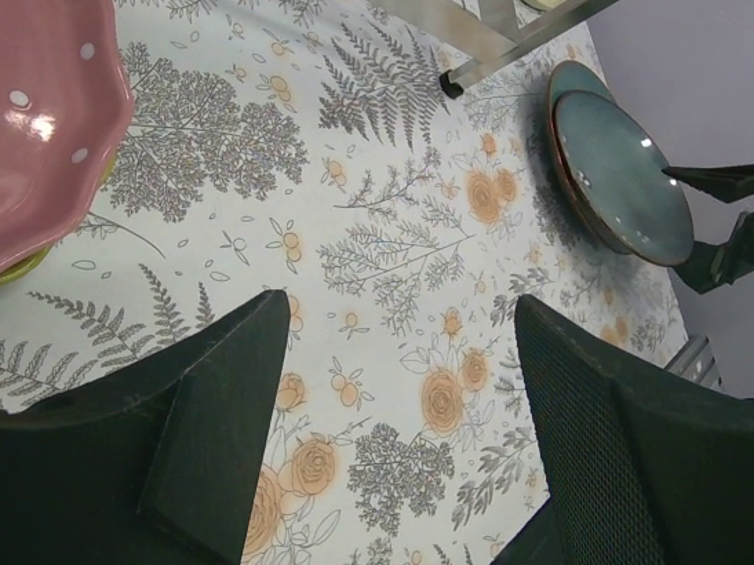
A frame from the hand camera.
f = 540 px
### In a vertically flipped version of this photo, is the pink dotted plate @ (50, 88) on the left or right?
Left.

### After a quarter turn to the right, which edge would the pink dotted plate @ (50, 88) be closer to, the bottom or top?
Top.

